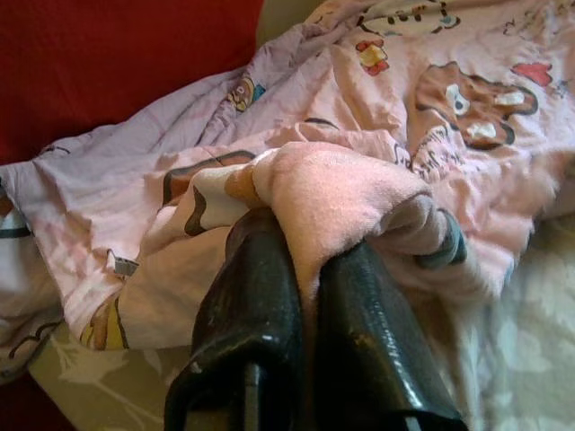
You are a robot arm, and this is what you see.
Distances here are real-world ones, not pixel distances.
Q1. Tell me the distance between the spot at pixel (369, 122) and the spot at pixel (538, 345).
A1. 359 millimetres

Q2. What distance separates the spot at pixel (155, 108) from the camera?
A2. 566 millimetres

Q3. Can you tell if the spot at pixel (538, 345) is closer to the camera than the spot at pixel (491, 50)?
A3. Yes

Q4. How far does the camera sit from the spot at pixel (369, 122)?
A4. 555 millimetres

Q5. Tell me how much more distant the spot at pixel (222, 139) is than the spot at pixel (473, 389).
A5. 231 millimetres

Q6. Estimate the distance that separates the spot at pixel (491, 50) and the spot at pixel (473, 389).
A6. 647 millimetres

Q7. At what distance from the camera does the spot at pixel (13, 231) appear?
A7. 398 millimetres

